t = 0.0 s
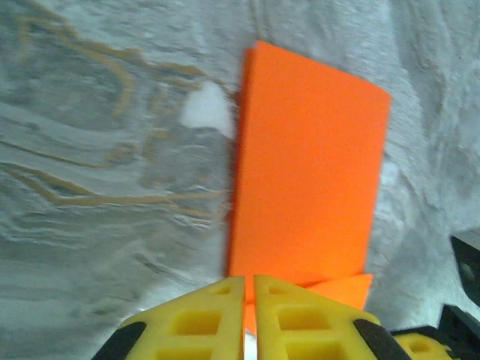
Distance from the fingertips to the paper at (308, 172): 6.2 centimeters.
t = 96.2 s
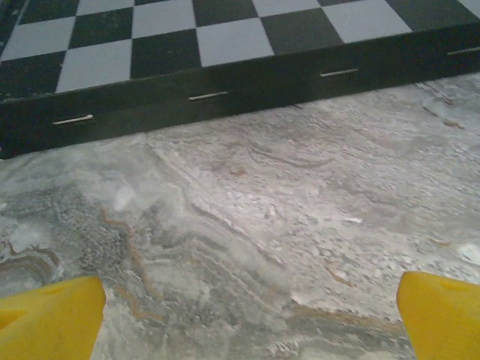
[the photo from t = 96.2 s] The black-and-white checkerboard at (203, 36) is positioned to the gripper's left.
